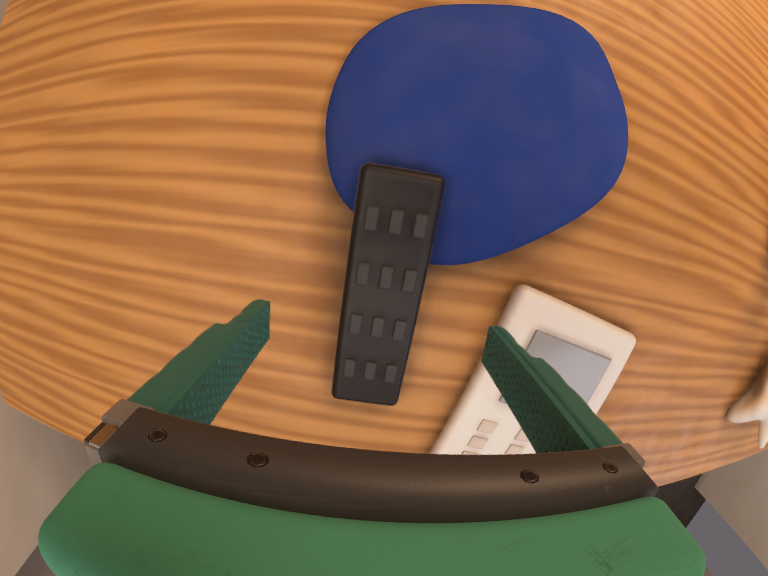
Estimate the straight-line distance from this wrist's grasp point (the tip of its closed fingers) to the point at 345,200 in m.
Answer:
0.11

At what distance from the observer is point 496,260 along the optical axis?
0.961 feet

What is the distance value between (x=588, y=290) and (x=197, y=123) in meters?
0.39

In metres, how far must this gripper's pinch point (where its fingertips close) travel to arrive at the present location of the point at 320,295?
0.10

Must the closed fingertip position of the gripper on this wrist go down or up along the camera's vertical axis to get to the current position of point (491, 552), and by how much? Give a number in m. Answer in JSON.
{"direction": "down", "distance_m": 0.018}

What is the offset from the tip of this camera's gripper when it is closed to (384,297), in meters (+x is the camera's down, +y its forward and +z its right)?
(-0.019, 0.059, 0.003)

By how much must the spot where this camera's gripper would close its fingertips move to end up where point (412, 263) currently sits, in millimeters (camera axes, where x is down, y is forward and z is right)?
(-44, 49, 23)

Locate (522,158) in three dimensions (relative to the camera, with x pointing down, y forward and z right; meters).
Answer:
(-0.094, 0.235, 0.101)

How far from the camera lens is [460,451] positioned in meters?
0.32

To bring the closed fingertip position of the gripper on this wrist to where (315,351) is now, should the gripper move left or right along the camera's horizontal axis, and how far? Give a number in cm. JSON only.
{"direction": "left", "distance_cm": 5.8}

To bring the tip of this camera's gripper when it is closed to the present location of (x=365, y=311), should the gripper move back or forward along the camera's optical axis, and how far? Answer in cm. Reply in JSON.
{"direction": "forward", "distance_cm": 6.3}

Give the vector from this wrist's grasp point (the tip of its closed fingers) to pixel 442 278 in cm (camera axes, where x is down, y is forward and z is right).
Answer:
(-3.4, 8.9, 5.2)

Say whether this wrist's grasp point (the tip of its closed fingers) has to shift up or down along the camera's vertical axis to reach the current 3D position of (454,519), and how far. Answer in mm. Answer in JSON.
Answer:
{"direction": "down", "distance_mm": 17}

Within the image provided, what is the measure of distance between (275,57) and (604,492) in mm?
332

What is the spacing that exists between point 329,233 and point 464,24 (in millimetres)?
201

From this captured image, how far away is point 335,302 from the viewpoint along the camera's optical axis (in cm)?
29.8

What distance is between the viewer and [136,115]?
0.821 ft

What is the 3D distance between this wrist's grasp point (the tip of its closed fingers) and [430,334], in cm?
11.1

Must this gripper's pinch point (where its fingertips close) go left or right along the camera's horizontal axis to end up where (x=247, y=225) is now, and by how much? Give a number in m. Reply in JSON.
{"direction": "left", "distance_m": 0.111}

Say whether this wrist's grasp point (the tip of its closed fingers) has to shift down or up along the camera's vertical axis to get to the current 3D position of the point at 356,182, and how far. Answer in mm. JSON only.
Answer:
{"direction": "up", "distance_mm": 104}
